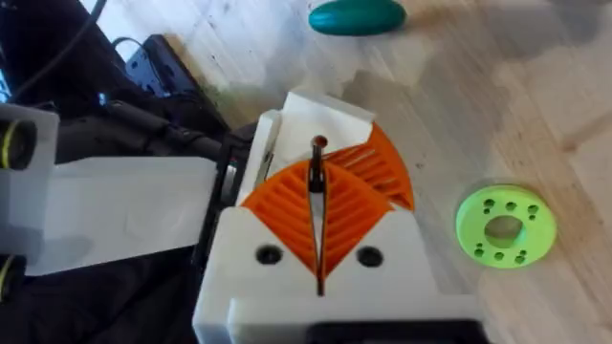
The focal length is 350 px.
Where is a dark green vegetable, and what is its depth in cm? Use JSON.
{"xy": [342, 17], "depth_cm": 32.1}
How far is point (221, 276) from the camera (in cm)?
11.0
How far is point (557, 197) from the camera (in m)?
0.343
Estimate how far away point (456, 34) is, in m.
0.325
